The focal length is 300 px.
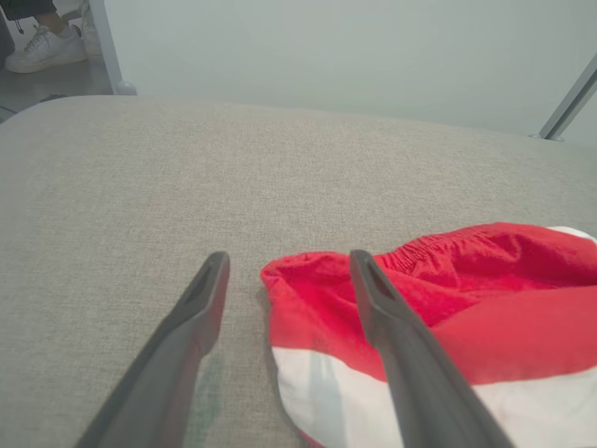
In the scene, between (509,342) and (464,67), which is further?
(464,67)

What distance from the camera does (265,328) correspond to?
0.169m

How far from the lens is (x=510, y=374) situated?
13.7 cm

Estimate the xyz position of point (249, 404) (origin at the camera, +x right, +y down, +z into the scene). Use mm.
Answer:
(-24, 88, 144)

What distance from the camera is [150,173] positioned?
250mm

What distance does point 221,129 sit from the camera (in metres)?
0.316

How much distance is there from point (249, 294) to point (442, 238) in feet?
0.417

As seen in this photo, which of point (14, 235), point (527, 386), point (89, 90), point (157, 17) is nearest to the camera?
point (527, 386)

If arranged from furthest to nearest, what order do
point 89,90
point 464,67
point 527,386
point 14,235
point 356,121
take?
point 89,90 → point 464,67 → point 356,121 → point 14,235 → point 527,386

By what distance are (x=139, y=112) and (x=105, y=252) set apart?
205 millimetres

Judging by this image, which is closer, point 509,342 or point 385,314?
point 385,314

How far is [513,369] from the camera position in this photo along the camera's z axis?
0.137 metres

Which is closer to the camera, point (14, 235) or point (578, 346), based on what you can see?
point (578, 346)

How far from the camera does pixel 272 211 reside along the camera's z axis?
0.760 ft

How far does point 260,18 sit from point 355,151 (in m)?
0.424

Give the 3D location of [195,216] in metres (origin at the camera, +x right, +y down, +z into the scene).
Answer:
(-0.074, -0.005, 0.220)

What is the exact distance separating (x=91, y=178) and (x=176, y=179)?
68 mm

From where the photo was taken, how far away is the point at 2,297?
16.6 centimetres

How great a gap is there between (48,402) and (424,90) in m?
0.755

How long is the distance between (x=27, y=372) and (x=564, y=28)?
2.950ft

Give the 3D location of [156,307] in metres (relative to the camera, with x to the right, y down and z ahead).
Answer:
(-0.081, 0.047, 0.171)

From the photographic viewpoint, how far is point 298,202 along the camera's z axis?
0.242 metres

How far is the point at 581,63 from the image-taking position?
621 mm
